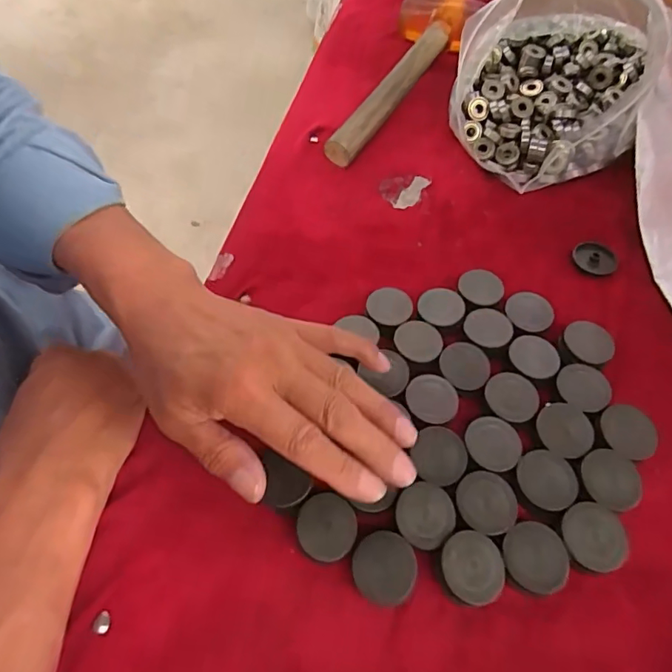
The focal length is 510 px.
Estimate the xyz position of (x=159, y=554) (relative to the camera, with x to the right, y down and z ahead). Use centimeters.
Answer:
(-9.6, 11.7, 29.9)

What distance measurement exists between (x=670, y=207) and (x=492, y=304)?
0.19m

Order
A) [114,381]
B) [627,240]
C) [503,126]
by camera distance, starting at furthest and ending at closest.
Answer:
[503,126], [627,240], [114,381]

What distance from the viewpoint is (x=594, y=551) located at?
28.0 cm

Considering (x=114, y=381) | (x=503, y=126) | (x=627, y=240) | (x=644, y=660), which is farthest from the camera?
(x=503, y=126)

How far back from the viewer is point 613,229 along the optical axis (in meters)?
0.40

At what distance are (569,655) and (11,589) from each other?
0.26 metres

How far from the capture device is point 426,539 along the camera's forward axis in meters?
0.28

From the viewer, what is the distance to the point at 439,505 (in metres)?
0.29

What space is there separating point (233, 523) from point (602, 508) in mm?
204

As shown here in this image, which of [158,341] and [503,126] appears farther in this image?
[503,126]

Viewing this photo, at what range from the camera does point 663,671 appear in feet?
0.88

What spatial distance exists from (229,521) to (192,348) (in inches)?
4.01

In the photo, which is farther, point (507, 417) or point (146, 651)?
point (507, 417)

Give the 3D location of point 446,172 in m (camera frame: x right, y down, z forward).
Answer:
(0.102, -0.151, 0.450)

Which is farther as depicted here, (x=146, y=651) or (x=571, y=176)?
(x=571, y=176)

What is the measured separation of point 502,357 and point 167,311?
212mm

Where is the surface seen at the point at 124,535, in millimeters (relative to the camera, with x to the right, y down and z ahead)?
(-118, 109, 304)

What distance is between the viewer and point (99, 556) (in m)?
0.30

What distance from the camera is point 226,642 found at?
27.7cm

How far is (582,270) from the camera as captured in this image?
1.281 ft

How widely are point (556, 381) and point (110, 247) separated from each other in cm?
28.9

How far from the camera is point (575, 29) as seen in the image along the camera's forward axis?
1.501 ft
